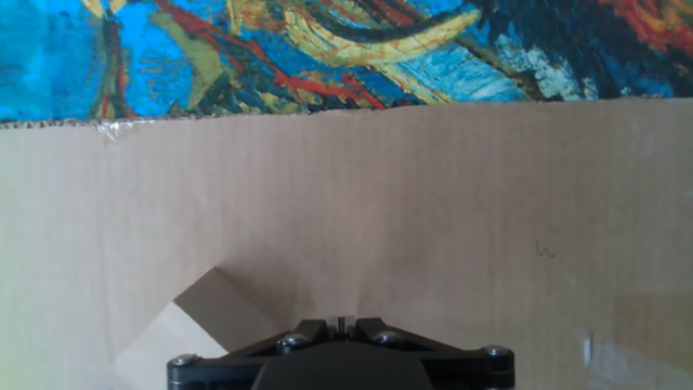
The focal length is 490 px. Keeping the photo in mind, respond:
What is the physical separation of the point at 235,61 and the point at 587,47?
7.51 inches

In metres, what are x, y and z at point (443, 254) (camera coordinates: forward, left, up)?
(0.272, -0.052, -0.035)

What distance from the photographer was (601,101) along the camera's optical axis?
0.264m

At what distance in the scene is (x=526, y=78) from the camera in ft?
0.873

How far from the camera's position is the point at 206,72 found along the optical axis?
271mm

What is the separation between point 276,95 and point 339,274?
106 mm

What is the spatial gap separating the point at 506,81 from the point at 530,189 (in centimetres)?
6.0

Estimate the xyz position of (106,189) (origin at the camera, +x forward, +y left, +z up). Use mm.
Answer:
(275, 136, 1)

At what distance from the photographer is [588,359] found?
276 mm

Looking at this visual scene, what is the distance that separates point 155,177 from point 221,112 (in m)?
0.052

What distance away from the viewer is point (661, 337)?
274 mm

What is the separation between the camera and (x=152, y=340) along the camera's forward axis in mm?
220

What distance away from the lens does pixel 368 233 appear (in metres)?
0.272

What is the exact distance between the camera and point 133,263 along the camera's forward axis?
0.278 metres

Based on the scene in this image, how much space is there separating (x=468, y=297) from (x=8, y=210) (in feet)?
0.867

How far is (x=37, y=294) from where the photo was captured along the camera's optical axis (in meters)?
0.282

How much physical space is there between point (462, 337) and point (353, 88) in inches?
5.99

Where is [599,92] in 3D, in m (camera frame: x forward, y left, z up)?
(0.267, -0.135, 0.053)
